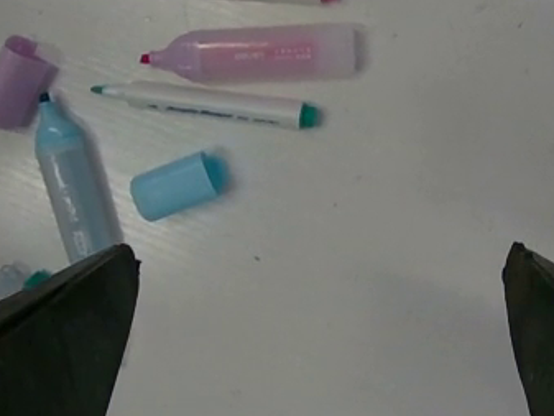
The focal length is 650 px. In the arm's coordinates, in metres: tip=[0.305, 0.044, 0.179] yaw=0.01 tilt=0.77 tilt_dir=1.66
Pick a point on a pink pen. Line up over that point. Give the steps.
Pink pen: at (314, 50)
Spot straight below the gripper: (358, 184)
Gap right in the image ≈ -0.020 m
Gap up in the image ≈ 0.065 m
Image right, in the arm's axes = (cos(yaw), sin(yaw)) = (cos(0.01), sin(0.01)) = (1.000, 0.010)
Image up, in the arm's axes = (-sin(yaw), cos(yaw)) = (-0.010, 1.000)
Move = gap right × image right + gap up × image up = -0.020 × (1.000, 0.010) + 0.065 × (-0.010, 1.000) = (-0.021, 0.065) m
Goal = tip + move = (0.305, 0.044) + (-0.021, 0.065) = (0.284, 0.109) m
Length of the move = √((-0.021)² + 0.065²) = 0.068 m
Lined up before moving (within 0.02 m)? 0.068 ≥ 0.02, so no
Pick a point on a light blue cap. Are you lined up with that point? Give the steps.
Light blue cap: at (175, 186)
Spot straight below the gripper: (358, 184)
Gap right in the image ≈ -0.087 m
Gap up in the image ≈ 0.000 m
Image right, in the arm's axes = (cos(yaw), sin(yaw)) = (cos(0.01), sin(0.01)) = (1.000, 0.010)
Image up, in the arm's axes = (-sin(yaw), cos(yaw)) = (-0.010, 1.000)
Move = gap right × image right + gap up × image up = -0.087 × (1.000, 0.010) + 0.000 × (-0.010, 1.000) = (-0.087, -0.001) m
Goal = tip + move = (0.305, 0.044) + (-0.087, -0.001) = (0.218, 0.043) m
Length of the move = √((-0.087)² + (-0.001)²) = 0.087 m
Lined up (within 0.02 m)? 0.087 ≥ 0.02, so no
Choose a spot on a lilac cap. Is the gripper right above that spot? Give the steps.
Lilac cap: at (22, 74)
Spot straight below the gripper: (358, 184)
Gap right in the image ≈ -0.161 m
Gap up in the image ≈ 0.054 m
Image right, in the arm's axes = (cos(yaw), sin(yaw)) = (cos(0.01), sin(0.01)) = (1.000, 0.010)
Image up, in the arm's axes = (-sin(yaw), cos(yaw)) = (-0.010, 1.000)
Move = gap right × image right + gap up × image up = -0.161 × (1.000, 0.010) + 0.054 × (-0.010, 1.000) = (-0.162, 0.052) m
Goal = tip + move = (0.305, 0.044) + (-0.162, 0.052) = (0.143, 0.096) m
Length of the move = √((-0.162)² + 0.052²) = 0.170 m
Lined up (within 0.02 m)? 0.170 ≥ 0.02, so no
